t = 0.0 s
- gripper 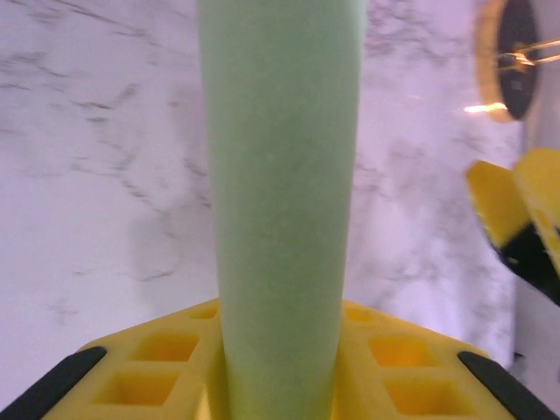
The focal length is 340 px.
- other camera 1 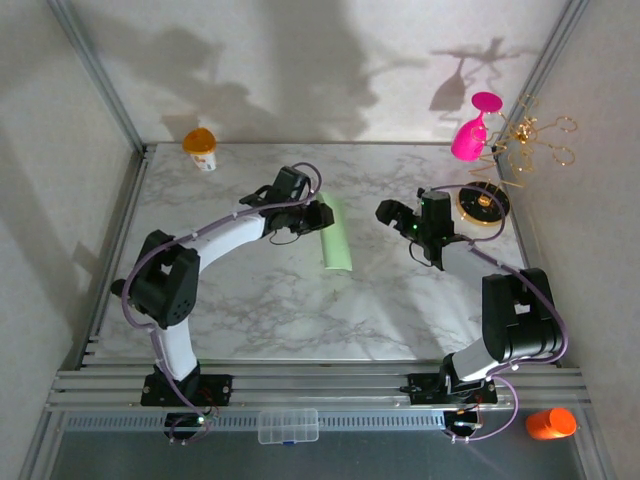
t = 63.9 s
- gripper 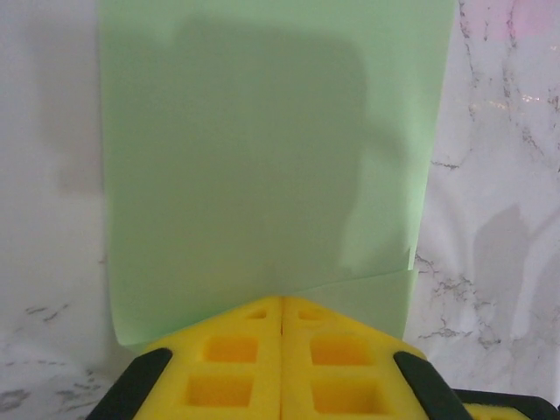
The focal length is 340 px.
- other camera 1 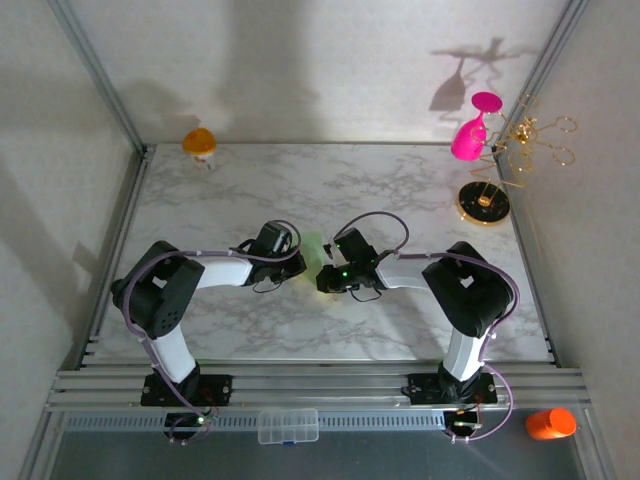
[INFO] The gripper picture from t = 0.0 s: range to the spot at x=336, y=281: 6.4 cm
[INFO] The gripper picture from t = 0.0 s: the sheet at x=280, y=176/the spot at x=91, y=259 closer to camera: the sheet at x=280, y=176
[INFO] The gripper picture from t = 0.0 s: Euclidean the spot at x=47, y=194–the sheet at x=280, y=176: 14.7 cm
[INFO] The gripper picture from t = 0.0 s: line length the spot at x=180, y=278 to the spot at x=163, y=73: 11.4 cm
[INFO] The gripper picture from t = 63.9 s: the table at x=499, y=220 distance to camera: 16.0 cm
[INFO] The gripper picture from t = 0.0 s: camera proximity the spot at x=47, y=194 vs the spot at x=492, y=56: the spot at x=47, y=194
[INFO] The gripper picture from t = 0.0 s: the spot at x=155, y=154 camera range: 18.2 cm
